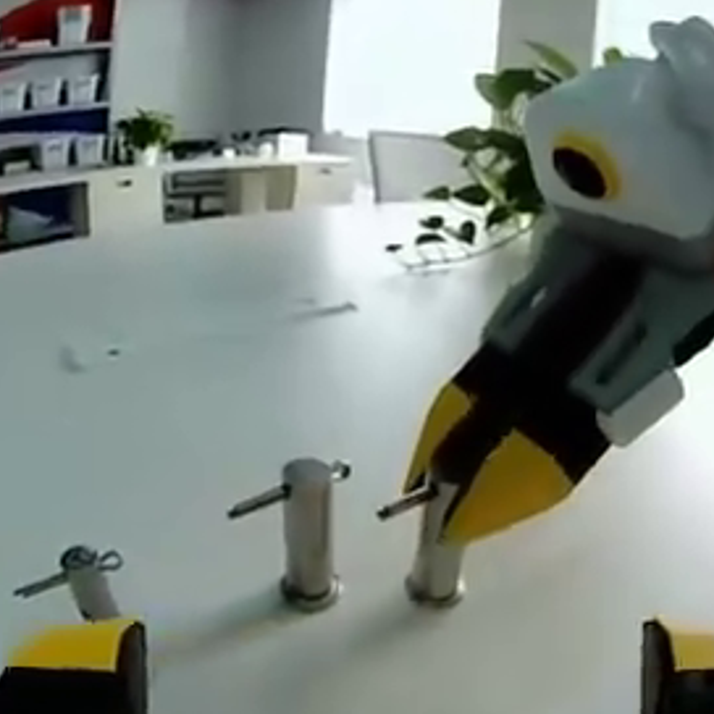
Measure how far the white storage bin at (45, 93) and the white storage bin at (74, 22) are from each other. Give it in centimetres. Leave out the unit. 73.4
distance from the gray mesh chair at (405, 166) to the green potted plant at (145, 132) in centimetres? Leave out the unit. 201.7
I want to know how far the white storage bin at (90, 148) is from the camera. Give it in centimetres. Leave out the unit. 420.2
